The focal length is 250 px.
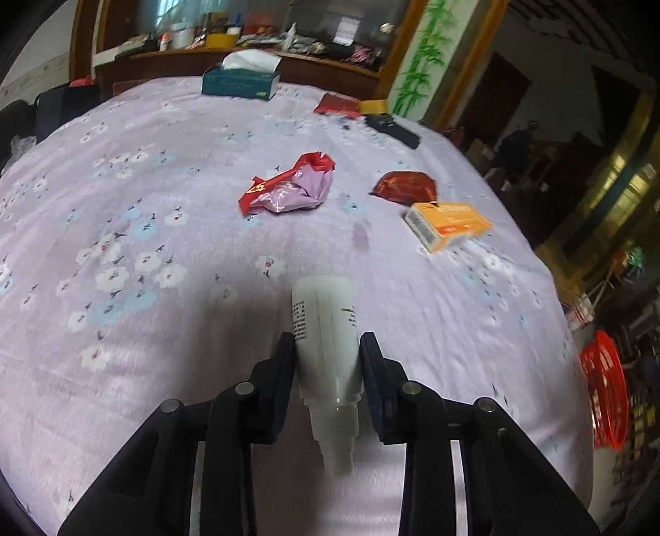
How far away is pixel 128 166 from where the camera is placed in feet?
0.627

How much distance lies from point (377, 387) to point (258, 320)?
3.35 inches

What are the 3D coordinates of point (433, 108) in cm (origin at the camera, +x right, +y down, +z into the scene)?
(41.0, -64.7, 77.4)

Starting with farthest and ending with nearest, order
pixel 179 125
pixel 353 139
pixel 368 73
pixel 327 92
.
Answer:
pixel 368 73 > pixel 327 92 > pixel 353 139 > pixel 179 125

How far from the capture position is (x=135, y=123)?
0.251m

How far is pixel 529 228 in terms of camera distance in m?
1.906

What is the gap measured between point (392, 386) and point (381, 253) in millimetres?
138

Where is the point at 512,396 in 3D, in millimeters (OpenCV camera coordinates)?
(149, 99, 147)

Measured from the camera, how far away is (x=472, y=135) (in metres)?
3.516

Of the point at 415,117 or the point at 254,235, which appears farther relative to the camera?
the point at 415,117

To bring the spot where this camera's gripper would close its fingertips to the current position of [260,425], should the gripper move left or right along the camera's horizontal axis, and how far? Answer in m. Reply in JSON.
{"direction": "left", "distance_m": 0.021}

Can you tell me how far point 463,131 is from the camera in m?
3.492

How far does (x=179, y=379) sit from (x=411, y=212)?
9.10 inches

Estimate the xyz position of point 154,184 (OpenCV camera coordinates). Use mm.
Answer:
(-162, -84, 185)

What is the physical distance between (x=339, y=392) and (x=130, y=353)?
11.4 cm

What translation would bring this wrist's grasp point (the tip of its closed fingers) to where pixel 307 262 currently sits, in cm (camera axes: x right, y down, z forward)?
(-1.4, -4.3, 4.7)

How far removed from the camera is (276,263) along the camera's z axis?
6.68 inches

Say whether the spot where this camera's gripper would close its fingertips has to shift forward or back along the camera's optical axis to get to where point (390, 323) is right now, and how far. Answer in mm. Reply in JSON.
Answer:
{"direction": "forward", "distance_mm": 34}

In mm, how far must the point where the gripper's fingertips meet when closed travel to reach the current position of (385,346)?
43

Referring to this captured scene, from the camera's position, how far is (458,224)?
226 mm

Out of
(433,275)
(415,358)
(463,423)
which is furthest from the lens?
(433,275)

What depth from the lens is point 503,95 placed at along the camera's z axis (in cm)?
278.8

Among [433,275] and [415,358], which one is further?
[433,275]

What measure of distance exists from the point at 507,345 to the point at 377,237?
15.5 centimetres

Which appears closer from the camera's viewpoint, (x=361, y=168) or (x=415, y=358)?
(x=415, y=358)

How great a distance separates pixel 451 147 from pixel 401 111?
1.482ft

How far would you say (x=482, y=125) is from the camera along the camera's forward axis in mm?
3334
